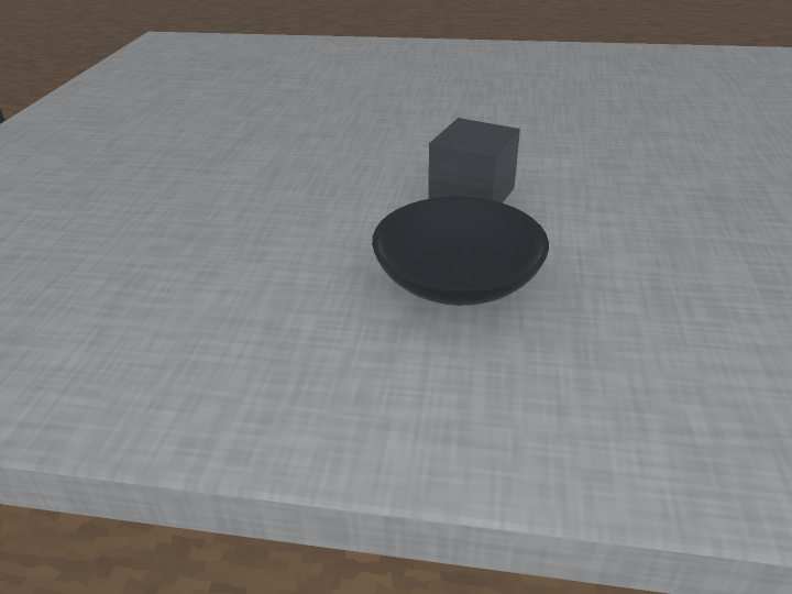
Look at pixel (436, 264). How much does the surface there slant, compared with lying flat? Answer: Around 0 degrees
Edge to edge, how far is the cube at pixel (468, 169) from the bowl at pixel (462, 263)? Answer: Around 0.020 m
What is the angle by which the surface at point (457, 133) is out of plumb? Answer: Around 90 degrees
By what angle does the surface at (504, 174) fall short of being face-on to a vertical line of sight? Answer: Around 90 degrees
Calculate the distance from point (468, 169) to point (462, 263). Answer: Around 0.066 m
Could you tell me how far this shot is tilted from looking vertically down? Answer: Around 53 degrees
